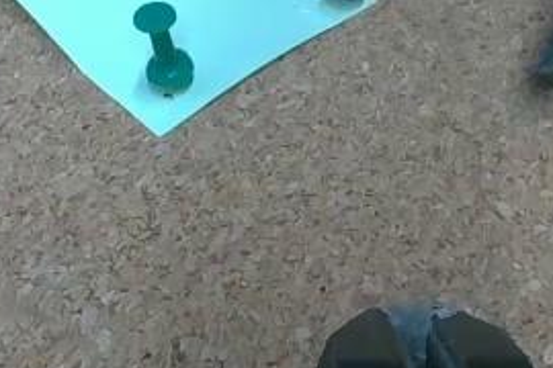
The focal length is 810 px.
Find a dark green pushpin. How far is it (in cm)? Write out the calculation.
Position in the image: (171, 68)
Edges: (147, 3), (176, 90)
Span in the image = sqrt((176 - 147)^2 + (90 - 3)^2) = 92 px
Physical span: about 1.5 cm
Distance = focal length * physical span / span in the image = 810 * 1.5 / 92 = 13.2 cm
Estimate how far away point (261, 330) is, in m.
0.11
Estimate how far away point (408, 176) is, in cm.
12.3
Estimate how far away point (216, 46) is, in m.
0.14
